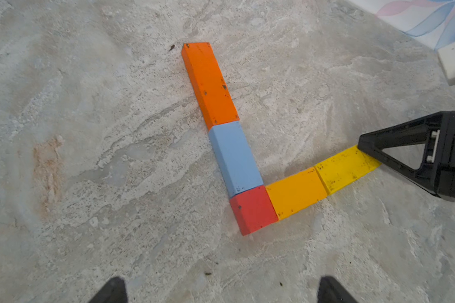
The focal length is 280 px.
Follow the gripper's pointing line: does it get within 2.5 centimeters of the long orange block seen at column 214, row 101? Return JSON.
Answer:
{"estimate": true}
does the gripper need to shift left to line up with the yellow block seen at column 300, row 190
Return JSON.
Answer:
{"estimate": false}
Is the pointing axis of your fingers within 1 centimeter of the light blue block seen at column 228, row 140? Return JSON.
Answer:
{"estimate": false}
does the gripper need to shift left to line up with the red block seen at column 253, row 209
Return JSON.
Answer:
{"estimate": false}
